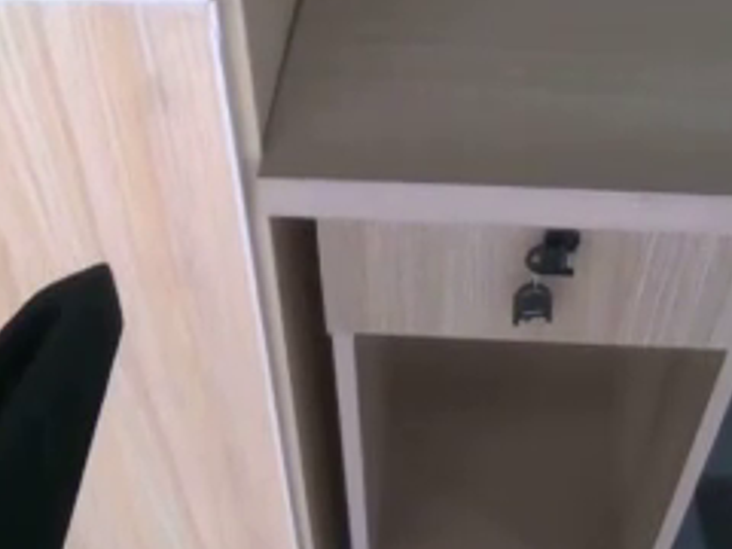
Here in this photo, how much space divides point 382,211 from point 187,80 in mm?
129

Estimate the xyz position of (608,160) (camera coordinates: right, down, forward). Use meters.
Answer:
(0.140, -0.064, 0.578)

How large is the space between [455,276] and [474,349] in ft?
1.918

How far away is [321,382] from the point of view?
0.798 m

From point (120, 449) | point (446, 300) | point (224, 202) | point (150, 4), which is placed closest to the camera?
point (150, 4)

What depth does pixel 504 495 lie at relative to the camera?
107.5 cm

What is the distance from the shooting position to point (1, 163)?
0.567 metres

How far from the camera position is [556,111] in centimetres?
60.7

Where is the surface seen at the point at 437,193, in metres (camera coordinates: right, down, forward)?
(0.040, -0.043, 0.566)

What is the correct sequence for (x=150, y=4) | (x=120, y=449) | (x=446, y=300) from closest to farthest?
(x=150, y=4), (x=446, y=300), (x=120, y=449)

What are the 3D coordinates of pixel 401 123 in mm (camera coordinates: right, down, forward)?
(21, -87, 601)

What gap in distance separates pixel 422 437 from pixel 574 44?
578 mm

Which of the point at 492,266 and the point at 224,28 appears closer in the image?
the point at 224,28

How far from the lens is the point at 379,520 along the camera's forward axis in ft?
3.463

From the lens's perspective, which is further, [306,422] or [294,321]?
[306,422]

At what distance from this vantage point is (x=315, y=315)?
2.425 ft

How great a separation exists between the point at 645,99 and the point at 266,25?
23.1 cm

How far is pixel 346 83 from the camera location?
0.628 meters

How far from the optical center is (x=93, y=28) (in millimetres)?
505

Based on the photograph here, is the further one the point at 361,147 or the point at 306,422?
the point at 306,422

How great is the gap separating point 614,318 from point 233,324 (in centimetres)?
24.7

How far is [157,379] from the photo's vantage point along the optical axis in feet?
2.285

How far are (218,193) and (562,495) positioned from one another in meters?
0.647
